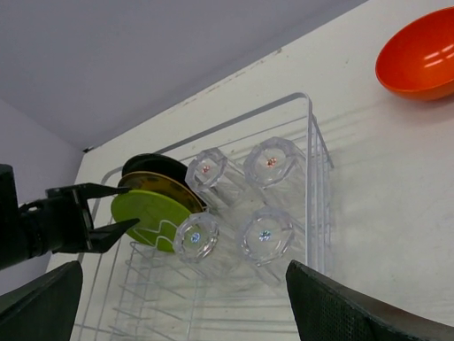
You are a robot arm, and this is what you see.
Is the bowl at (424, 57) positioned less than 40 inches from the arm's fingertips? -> Yep
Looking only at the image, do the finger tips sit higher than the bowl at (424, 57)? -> Nope
